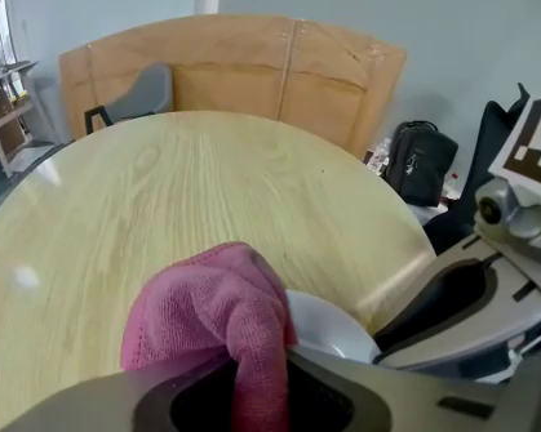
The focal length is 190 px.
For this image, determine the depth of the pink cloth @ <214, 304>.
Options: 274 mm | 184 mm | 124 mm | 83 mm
83 mm
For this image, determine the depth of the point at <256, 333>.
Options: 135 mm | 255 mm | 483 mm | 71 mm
71 mm
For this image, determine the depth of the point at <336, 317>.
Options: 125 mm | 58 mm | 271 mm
125 mm
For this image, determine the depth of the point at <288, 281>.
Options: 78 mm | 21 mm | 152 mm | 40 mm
152 mm
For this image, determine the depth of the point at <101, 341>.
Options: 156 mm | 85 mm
85 mm
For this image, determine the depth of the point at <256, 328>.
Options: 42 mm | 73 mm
73 mm
